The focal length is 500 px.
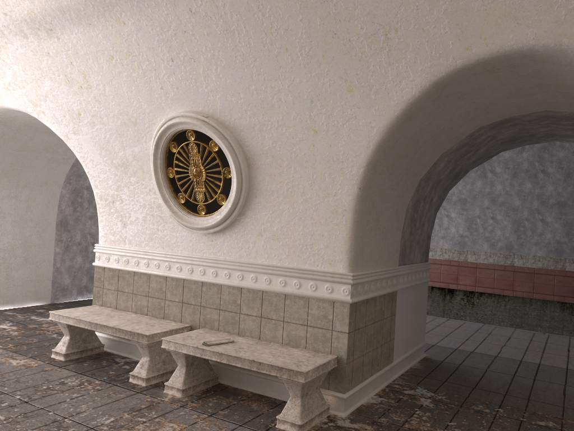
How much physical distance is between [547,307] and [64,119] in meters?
10.2

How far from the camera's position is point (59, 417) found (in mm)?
3893

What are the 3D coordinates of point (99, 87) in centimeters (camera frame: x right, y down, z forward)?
(-196, -134, 521)

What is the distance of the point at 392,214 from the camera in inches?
198

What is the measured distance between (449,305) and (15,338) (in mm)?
9256

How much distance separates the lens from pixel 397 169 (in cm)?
465

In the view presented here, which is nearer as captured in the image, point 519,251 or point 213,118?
point 213,118

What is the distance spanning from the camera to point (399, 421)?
4.24 meters

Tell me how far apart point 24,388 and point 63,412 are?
0.72m

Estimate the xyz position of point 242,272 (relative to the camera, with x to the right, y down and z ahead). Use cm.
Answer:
(-44, 56, 488)

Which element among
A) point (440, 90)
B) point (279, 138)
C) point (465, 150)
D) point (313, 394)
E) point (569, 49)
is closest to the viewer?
point (569, 49)

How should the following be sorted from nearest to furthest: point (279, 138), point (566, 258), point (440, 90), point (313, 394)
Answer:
point (440, 90) → point (313, 394) → point (279, 138) → point (566, 258)

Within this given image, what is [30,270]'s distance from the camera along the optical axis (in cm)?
813

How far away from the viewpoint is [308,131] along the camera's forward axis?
14.0 ft

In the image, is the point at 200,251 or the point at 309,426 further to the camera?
the point at 200,251

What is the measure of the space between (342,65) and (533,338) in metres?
6.35

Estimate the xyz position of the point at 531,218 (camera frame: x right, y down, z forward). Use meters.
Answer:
(5.33, 0.05, 10.84)

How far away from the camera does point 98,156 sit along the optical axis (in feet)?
18.8

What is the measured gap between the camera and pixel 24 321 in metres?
7.02

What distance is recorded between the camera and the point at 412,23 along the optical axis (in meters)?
3.41

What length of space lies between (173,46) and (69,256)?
5607 mm

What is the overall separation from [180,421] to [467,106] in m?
3.56
